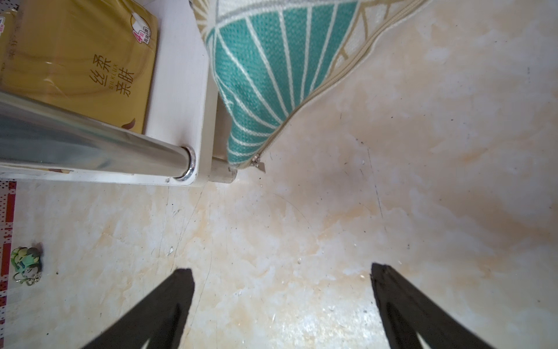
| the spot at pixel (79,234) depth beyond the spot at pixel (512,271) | 207 millimetres |
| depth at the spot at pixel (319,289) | 179 millimetres |
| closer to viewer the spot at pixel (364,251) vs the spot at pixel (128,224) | the spot at pixel (364,251) |
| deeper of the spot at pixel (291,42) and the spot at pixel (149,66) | the spot at pixel (149,66) |
